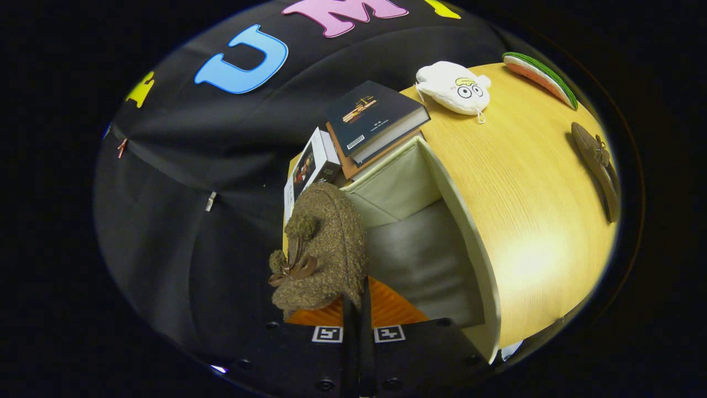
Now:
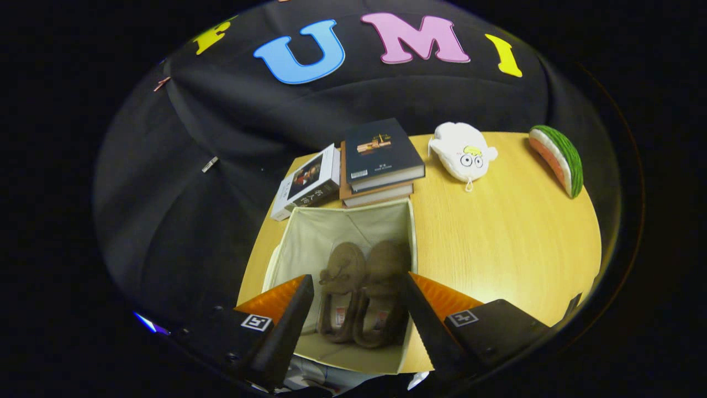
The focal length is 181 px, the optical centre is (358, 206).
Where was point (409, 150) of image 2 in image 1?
[398, 98]
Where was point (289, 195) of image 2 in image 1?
[297, 196]
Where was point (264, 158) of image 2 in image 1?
[260, 173]
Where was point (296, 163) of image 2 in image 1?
[292, 165]
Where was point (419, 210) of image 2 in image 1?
[442, 159]
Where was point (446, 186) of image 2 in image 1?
[457, 125]
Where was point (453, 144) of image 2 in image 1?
[442, 81]
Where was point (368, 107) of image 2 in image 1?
[336, 83]
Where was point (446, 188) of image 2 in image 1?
[458, 127]
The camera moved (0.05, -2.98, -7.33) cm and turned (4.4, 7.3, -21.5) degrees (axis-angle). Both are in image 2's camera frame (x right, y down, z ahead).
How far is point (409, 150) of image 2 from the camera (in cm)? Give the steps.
Match in image 1: (398, 98)
Lens distortion: too large to triangulate
Estimated depth ≈ 39.5 cm
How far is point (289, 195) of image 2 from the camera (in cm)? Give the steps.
Match in image 1: (297, 196)
Lens distortion: small
Corrected for the turn = (297, 196) rotated by (-4.4, -7.3, 21.5) degrees = (277, 182)
Parallax in y = 182 − 195 = -13 px
Pixels from centre = 182 − 206 = -24 px
Depth = (focal length × move down − pixels from centre × move ahead) ÷ parallax = (181 × (-2.98) − (-24) × (-7.33)) ÷ (-13) = (-539.38 − 175.92) ÷ (-13) = -715.3 ÷ (-13) = 55.0 cm
